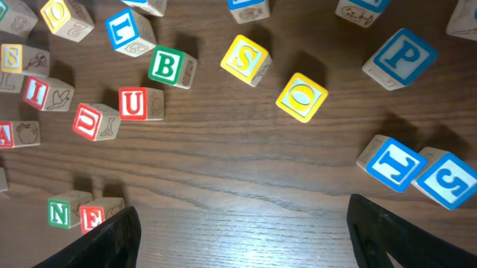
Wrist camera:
Across, is the red-lettered wooden cube at (141, 100) bigger than 3 inches? -> no
Any idea how wide the yellow cube at (303, 95) is? Roughly is fine. -> 1 inch
Range to the red-lettered wooden cube at (141, 100)? Roughly is fine. -> 9 inches
